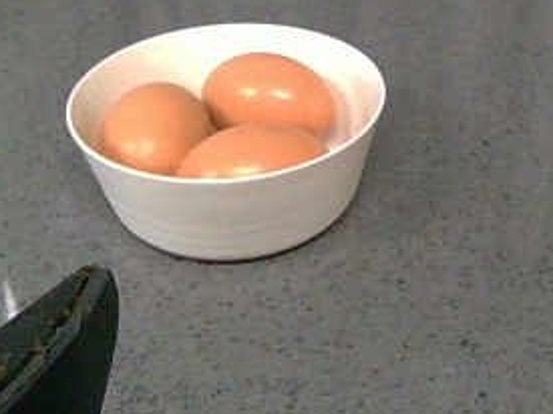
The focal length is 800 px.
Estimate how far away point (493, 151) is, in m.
0.357
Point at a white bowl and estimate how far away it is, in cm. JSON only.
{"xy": [230, 220], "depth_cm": 27.0}
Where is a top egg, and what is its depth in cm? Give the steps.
Pixel: (262, 85)
Endpoints: (203, 85), (333, 100)
Size in pixels = √((333 - 203)² + (100 - 85)²) = 131 px
Actual size ≈ 5.5 cm
Distance from the camera = focal length × actual size / size in pixels = 800 × 5.5 / 131 = 33.6 cm
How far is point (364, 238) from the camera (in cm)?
30.4
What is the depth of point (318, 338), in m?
0.261
